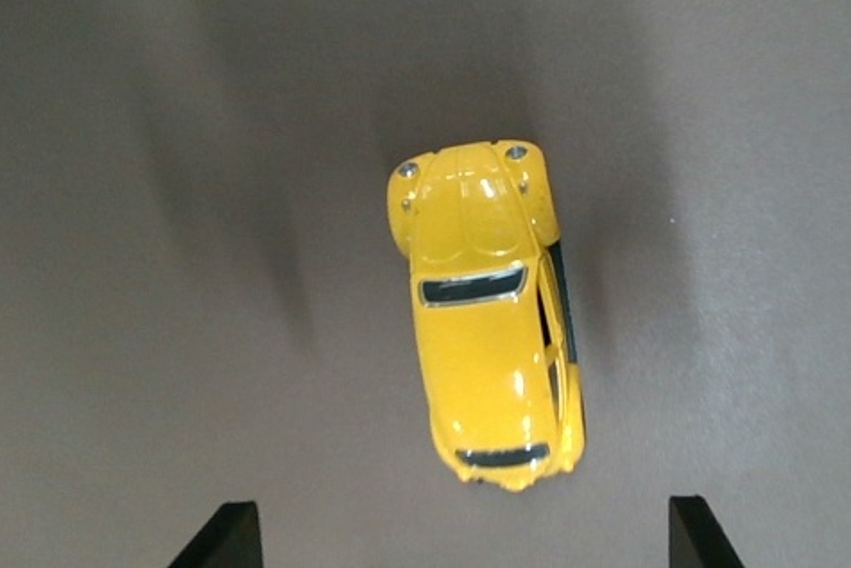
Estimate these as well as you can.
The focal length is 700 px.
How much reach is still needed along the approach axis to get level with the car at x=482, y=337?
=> ~20 mm
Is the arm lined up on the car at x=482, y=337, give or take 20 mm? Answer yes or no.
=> No
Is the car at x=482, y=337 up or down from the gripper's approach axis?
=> Up
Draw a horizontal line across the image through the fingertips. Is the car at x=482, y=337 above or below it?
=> Above
